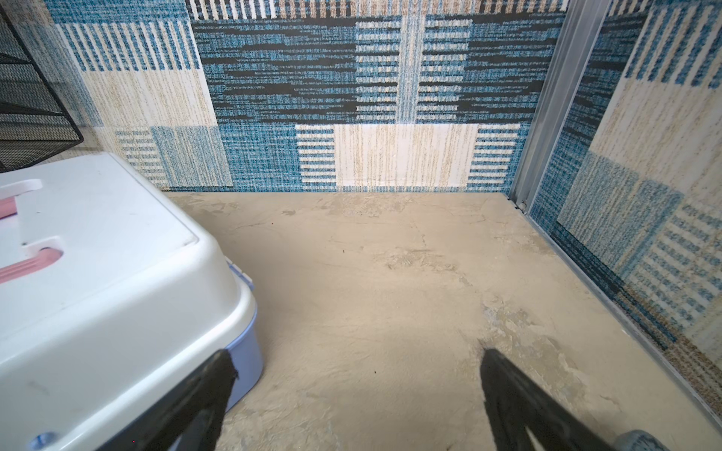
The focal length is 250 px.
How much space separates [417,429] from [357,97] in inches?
16.59

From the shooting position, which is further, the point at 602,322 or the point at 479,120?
the point at 479,120

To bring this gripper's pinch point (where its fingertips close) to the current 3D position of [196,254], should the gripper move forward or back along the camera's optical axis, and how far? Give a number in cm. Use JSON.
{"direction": "forward", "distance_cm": 5.2}

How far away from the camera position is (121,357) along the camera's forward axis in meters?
0.13

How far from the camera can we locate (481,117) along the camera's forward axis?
435 millimetres

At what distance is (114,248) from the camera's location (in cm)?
14.8

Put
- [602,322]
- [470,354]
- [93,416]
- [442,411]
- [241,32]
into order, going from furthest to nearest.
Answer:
[241,32], [602,322], [470,354], [442,411], [93,416]

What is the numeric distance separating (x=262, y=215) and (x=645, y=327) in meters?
0.50

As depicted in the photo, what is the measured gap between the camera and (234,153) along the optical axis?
0.48 metres

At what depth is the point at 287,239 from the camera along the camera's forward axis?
0.35m

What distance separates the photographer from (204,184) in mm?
516

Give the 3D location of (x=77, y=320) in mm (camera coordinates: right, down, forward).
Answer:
(-129, 42, 117)

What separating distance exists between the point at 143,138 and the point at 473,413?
63.2cm

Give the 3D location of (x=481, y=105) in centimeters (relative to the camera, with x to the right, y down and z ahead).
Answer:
(21.0, -18.4, 42.8)

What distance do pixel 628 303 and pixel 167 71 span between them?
726mm

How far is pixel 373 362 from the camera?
0.712ft

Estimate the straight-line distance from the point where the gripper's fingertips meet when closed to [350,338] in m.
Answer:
0.15

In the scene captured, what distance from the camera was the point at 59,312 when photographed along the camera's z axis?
0.12 metres

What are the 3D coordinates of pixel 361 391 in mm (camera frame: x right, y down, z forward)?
(4, 124, 199)

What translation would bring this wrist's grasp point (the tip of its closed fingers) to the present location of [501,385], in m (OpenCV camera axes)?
(0.048, -0.001, -0.012)

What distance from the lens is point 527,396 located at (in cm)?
7.1

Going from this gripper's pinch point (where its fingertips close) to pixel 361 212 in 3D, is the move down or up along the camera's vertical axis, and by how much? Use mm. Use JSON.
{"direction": "up", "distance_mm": 65}

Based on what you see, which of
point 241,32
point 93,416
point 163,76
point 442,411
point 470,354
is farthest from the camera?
point 163,76

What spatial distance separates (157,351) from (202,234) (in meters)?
0.07

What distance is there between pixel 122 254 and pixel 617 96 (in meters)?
0.51

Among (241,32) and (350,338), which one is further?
(241,32)

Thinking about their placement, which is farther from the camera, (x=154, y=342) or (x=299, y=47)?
(x=299, y=47)
